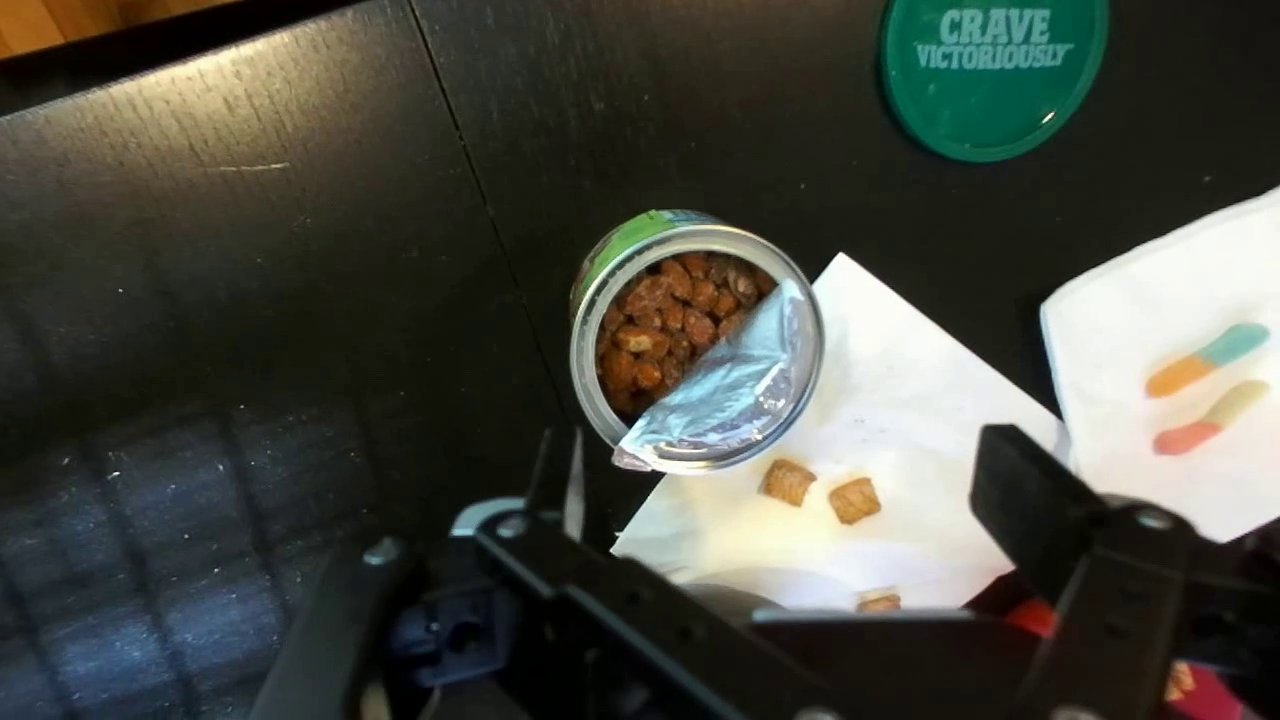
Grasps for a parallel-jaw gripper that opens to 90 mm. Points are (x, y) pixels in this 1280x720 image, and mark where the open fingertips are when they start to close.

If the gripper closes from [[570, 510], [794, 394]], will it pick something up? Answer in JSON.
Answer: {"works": false, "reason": "finger_hits_object"}

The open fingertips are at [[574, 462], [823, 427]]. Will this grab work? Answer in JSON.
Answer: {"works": false, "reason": "slips"}

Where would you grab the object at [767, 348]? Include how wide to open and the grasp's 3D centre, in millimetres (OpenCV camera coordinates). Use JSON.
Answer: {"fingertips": [[578, 405], [811, 273]], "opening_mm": 90, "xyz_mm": [16, -8, 248]}

